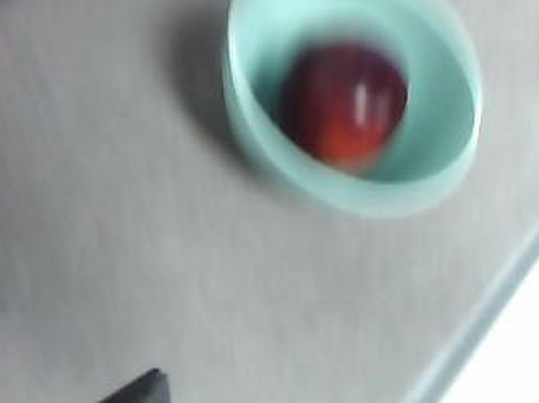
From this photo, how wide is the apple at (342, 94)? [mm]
Around 50 mm, I'd say.
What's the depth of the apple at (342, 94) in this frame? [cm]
Depth: 30.4 cm.
